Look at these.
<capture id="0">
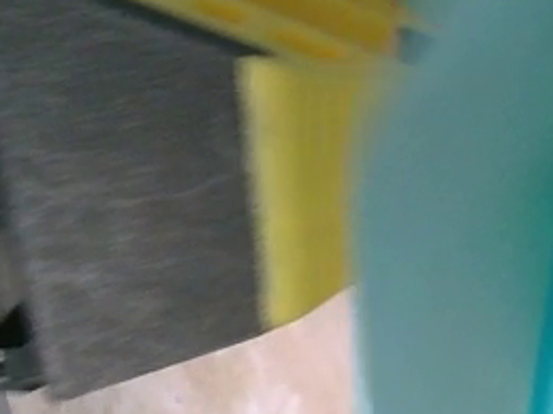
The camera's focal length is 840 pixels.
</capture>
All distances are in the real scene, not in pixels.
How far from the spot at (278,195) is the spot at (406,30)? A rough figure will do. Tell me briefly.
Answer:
Around 0.05 meters.
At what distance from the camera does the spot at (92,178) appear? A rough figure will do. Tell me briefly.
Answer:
Roughly 0.11 meters.
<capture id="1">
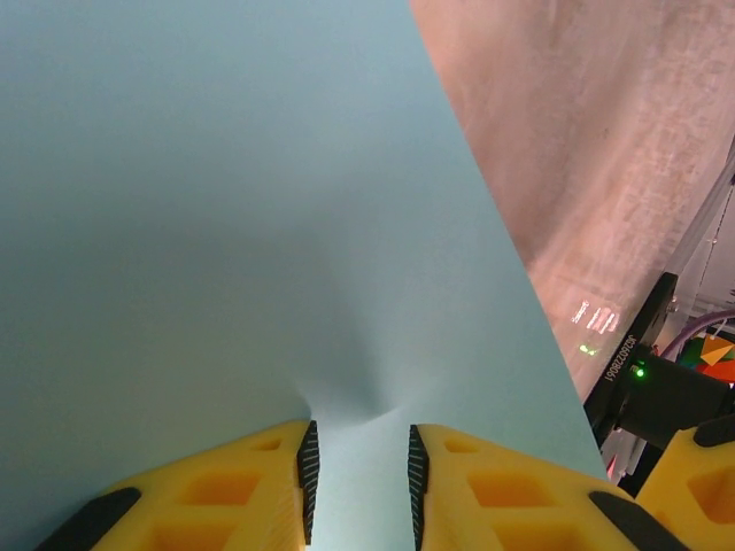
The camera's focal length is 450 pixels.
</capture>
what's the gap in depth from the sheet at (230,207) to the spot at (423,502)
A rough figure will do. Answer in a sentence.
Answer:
It's 0.02 meters deeper.
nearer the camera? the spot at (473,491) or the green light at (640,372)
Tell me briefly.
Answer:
Going with the spot at (473,491).
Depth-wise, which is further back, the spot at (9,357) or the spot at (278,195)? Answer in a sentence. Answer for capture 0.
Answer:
The spot at (9,357), it's more distant.
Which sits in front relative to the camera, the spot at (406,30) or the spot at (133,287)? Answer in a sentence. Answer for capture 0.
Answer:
The spot at (133,287) is nearer.
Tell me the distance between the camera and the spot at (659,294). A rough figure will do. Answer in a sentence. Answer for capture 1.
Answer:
I'd estimate 0.36 meters.
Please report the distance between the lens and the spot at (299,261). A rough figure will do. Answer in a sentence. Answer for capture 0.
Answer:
The camera is 0.11 meters from the spot at (299,261).
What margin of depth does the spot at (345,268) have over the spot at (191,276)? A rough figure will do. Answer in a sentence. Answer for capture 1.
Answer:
It's 0.02 meters deeper.
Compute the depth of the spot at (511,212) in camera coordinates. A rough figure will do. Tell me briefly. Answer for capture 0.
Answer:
Looks like 0.12 meters.
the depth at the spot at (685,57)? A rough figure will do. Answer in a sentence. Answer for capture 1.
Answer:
I'd estimate 0.20 meters.
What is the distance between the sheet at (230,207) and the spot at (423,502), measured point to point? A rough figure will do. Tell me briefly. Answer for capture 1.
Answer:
~0.06 meters
